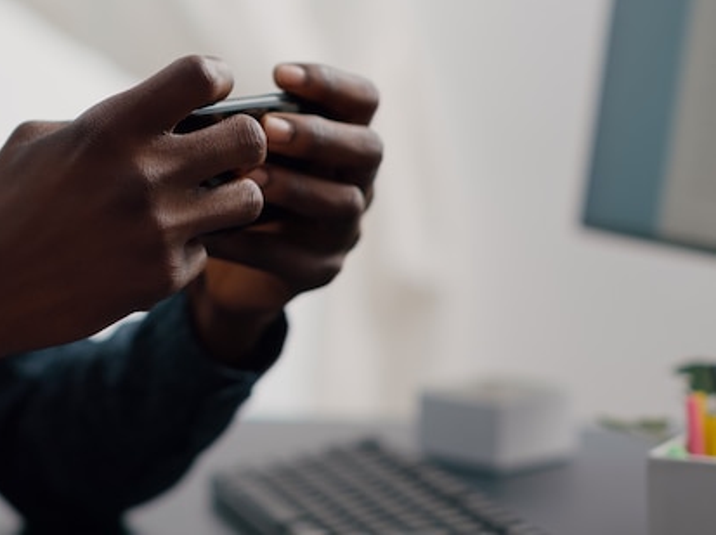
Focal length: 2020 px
Depth comparison of point (x=661, y=4) and the smartphone at (x=238, y=108): the farther is point (x=661, y=4).
The nearer to the camera, of point (x=676, y=220) and point (x=169, y=246), is point (x=169, y=246).
The segment joining the smartphone at (x=238, y=108) and point (x=169, y=246) has a length of 3.2 in.
The camera is separated from point (x=715, y=106) by 38.6 in.
